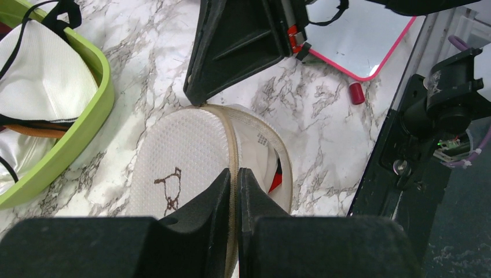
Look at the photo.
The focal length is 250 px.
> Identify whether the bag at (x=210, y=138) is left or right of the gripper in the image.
left
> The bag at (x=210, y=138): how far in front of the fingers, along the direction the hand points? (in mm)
26
